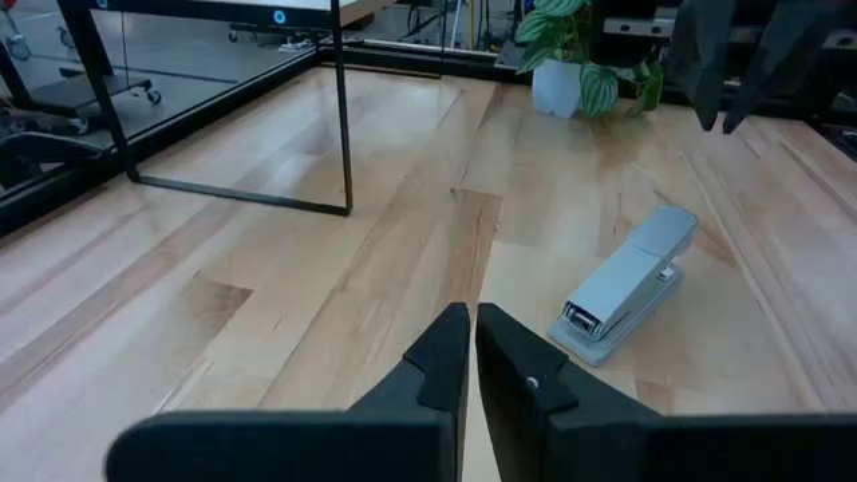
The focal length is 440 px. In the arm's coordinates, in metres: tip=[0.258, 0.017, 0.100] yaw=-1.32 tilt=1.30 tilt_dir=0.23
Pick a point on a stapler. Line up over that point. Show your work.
Stapler: at (627, 280)
Spot straight below the gripper: below the image
Gap right in the image ≈ 0.108 m
Gap up in the image ≈ 0.115 m
Image right, in the arm's axes = (cos(yaw), sin(yaw)) = (cos(-1.32), sin(-1.32)) = (0.248, -0.969)
Image up, in the arm's axes = (-sin(yaw), cos(yaw)) = (0.969, 0.248)
Move = gap right · image right + gap up · image up = 0.108 · (0.248, -0.969) + 0.115 · (0.969, 0.248) = (0.138, -0.076) m
New position = tip + move = (0.258, 0.017) + (0.138, -0.076) = (0.396, -0.059) m
Length of the move = √(0.138² + (-0.076)²) = 0.158 m
Already lined up (within 0.02 m)? 0.158 ≥ 0.02, so no
